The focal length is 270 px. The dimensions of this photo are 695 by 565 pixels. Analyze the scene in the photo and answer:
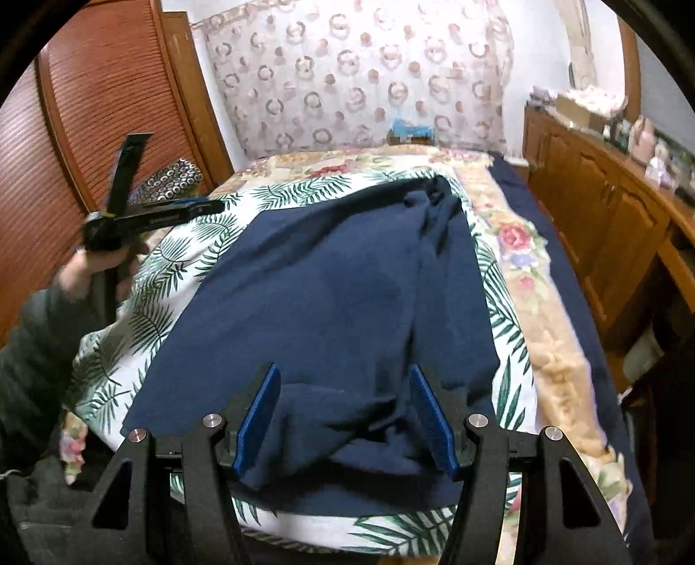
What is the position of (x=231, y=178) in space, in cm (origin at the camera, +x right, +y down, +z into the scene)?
(-61.4, -56.3, 130.3)

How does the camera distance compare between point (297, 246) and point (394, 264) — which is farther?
point (297, 246)

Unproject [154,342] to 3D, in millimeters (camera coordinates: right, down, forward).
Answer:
(-227, 67, 259)

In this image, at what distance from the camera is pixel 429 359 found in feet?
0.566

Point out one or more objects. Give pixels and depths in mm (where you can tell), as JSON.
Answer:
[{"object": "navy garment", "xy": [347, 279], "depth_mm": 239}, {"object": "slatted wooden door", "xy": [82, 107]}]

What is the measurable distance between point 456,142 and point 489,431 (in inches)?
82.17

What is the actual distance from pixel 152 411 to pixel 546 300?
721 mm

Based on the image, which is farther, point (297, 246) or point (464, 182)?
point (464, 182)

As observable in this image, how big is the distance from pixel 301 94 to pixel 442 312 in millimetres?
2117

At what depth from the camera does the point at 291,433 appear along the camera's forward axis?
142mm

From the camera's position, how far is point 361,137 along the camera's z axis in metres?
1.875

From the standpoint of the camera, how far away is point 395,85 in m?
1.552

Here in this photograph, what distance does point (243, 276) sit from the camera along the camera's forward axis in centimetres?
29.2

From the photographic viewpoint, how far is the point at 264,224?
36.2 centimetres

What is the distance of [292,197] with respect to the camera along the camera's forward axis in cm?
43.1

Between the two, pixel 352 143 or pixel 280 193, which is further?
pixel 352 143

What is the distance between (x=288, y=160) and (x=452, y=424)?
1.526m

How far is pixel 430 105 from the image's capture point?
158.3 cm
